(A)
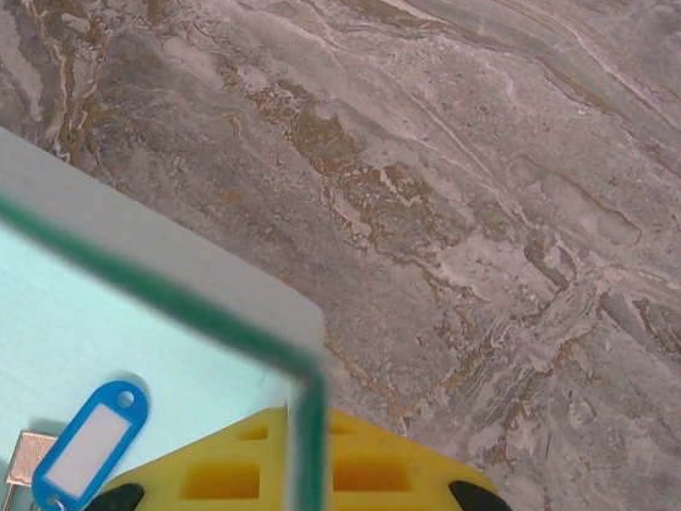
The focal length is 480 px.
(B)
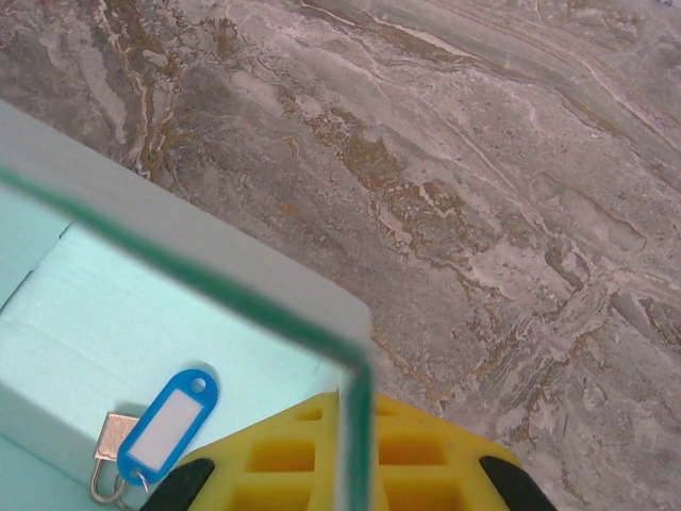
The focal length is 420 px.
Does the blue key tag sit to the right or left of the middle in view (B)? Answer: left
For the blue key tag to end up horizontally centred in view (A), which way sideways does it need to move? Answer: right
